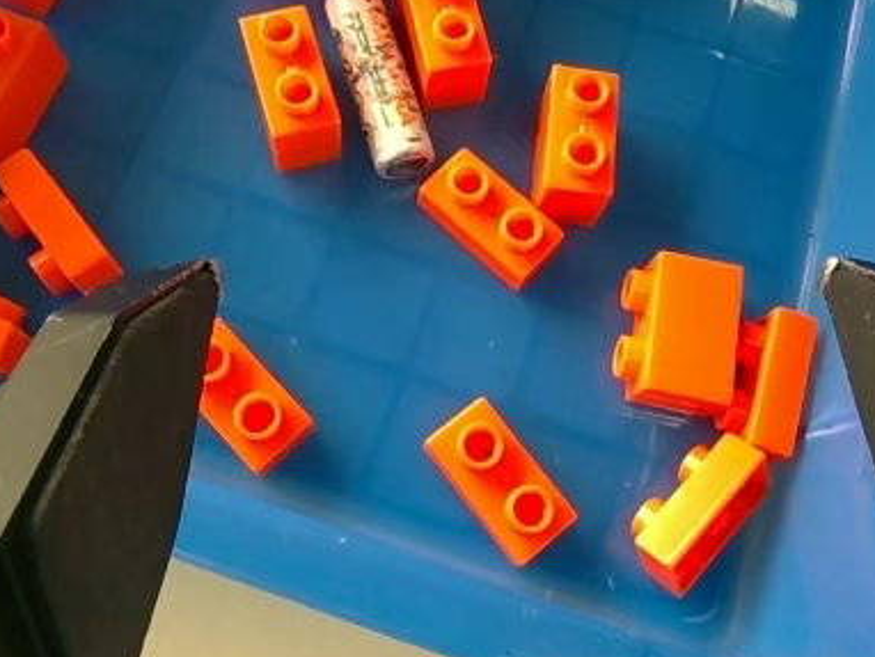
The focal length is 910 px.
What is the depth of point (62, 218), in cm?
17.2
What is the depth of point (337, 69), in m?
0.206
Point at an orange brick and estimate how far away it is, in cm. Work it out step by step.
Position in the image: (479, 454)
Endpoints: (453, 420), (548, 543)
Size in the image = √((548 − 453)² + (543 − 420)²) = 155 px
True size ≈ 2.8 cm
Depth = focal length × true size / size in the image = 910 × 2.8 / 155 = 16.4 cm
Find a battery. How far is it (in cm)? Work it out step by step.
Position in the image: (383, 92)
Endpoints: (351, 88), (406, 71)
Size in the image = √((406 − 351)² + (88 − 71)²) = 58 px
True size ≈ 1.2 cm
Depth = focal length × true size / size in the image = 910 × 1.2 / 58 = 18.8 cm
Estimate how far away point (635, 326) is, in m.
0.185
